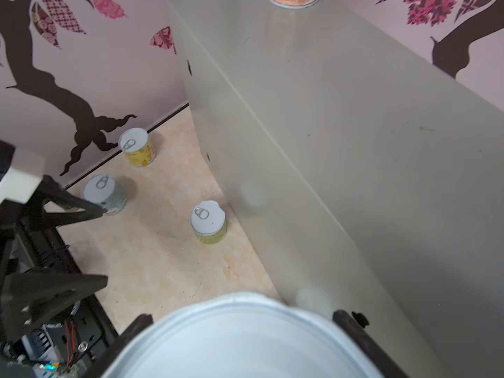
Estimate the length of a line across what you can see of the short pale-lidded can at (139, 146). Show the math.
Actual size: about 6.7 cm
Edge pixels: (124, 154), (149, 141)
Size in pixels = sqrt((149 - 124)^2 + (154 - 141)^2) = 28 px
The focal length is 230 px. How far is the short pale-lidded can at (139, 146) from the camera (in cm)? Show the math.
Distance from the camera = focal length * actual size / size in pixels = 230 * 6.7 / 28 = 55.0 cm
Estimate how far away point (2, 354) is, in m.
0.422
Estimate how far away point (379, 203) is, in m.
0.180
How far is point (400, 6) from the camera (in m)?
0.459
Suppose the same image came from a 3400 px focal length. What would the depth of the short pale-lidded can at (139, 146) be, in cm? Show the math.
Distance from the camera = focal length * actual size / size in pixels = 3400 * 6.7 / 28 = 813.6 cm
